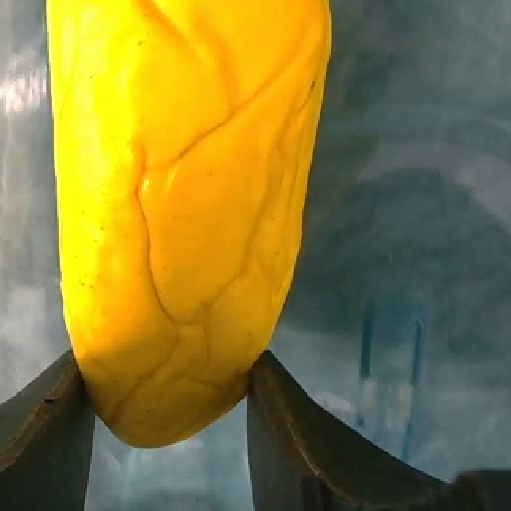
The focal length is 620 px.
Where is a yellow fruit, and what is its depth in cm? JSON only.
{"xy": [189, 19], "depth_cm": 8.8}
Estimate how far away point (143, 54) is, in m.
0.089
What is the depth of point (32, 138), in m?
0.165
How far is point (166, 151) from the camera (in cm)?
9.6
